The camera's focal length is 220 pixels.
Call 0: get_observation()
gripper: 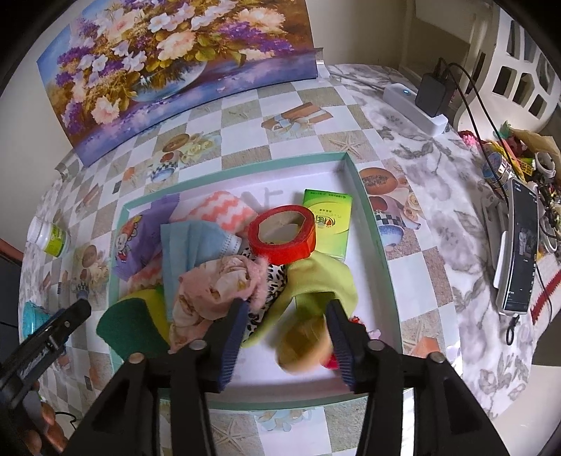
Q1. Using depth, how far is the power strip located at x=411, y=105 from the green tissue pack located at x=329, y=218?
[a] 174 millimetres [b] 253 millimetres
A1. b

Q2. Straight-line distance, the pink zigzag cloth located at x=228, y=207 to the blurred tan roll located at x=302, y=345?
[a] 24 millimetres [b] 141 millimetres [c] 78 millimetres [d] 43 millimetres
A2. b

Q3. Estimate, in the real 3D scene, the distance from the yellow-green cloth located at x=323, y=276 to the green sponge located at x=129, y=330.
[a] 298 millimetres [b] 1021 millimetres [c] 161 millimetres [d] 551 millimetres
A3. c

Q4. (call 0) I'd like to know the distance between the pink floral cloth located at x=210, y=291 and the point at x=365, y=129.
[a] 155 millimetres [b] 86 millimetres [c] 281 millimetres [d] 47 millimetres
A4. c

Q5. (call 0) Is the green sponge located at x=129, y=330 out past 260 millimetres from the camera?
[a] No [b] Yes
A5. a

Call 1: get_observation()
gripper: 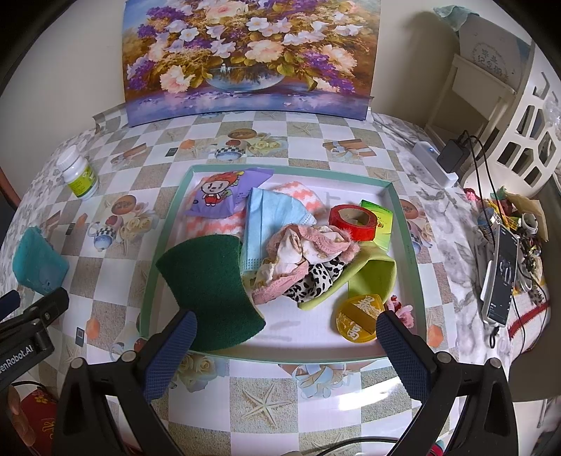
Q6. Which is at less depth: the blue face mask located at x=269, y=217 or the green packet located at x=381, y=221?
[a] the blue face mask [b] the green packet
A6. a

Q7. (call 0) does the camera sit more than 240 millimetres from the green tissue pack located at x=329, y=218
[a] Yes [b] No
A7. b

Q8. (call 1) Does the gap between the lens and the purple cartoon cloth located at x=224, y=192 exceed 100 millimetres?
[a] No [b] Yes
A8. b

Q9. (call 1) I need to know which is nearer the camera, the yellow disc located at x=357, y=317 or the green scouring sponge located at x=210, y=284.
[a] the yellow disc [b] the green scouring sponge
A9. b

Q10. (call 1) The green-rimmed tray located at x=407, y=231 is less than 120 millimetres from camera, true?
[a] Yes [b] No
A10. b

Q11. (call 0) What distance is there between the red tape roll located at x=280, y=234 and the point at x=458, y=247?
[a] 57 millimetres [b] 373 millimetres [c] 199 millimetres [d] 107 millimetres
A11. c

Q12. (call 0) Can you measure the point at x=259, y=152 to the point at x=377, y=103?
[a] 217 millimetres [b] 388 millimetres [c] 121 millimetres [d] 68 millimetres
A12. a

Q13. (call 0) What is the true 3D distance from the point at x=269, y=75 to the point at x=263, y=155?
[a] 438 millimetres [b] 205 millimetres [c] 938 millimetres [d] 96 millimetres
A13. b

